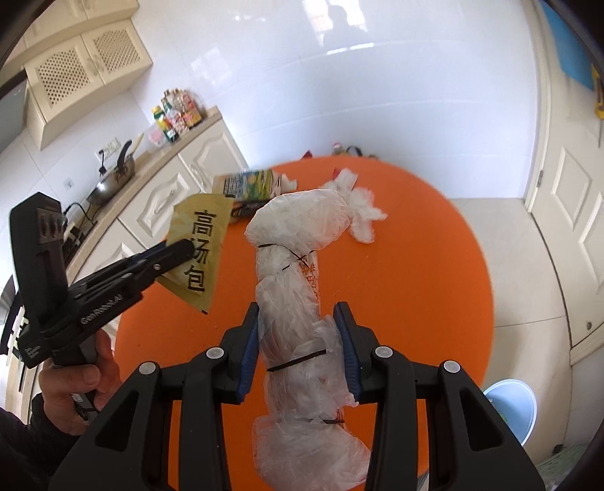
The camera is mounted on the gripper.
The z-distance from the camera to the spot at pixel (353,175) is 342 millimeters.
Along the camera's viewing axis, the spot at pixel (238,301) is 262 millimeters out.
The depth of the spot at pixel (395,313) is 183 millimeters.
